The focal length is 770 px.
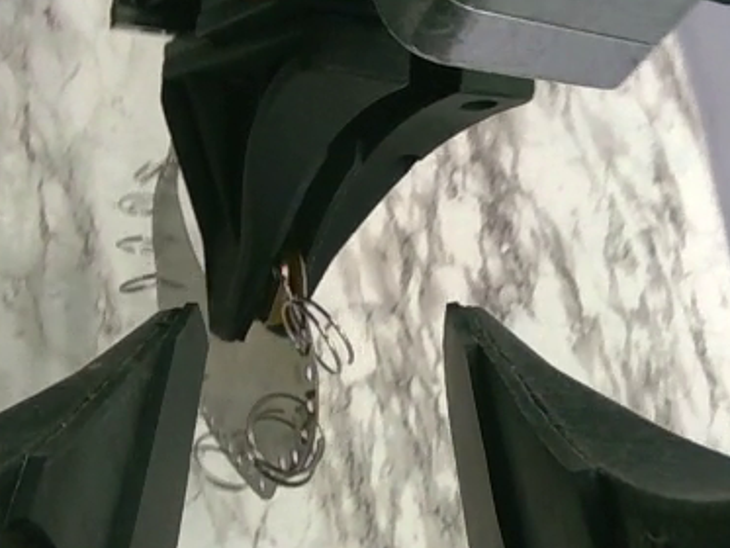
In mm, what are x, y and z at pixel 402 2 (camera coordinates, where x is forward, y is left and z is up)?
(94, -5, 34)

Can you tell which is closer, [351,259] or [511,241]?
[351,259]

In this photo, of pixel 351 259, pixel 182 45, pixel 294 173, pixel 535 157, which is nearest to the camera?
pixel 294 173

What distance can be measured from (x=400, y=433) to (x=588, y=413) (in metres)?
0.383

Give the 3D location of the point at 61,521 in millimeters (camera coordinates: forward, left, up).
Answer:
(80, 31, -25)

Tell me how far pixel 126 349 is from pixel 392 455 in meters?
0.359

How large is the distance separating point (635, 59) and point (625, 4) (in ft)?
0.041

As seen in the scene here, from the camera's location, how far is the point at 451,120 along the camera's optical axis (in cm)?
16.9

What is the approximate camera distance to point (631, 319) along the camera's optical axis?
2.050ft

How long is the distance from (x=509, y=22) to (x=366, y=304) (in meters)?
0.387

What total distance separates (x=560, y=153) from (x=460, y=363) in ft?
1.733

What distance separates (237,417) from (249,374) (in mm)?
14

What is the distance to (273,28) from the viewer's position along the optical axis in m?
0.147

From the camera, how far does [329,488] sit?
1.409 feet

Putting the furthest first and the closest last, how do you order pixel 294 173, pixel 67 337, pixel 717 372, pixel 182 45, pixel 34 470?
pixel 717 372, pixel 67 337, pixel 182 45, pixel 294 173, pixel 34 470

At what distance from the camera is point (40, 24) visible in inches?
15.59

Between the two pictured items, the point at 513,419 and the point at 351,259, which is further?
the point at 351,259

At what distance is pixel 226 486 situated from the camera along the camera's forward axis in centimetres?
39.5

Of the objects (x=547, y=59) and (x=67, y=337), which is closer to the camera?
(x=547, y=59)

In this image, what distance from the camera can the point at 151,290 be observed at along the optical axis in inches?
15.65

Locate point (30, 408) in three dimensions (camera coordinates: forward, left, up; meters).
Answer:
(0.094, 0.041, -0.016)

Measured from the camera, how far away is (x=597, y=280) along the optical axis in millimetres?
612

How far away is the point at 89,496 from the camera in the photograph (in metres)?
0.088
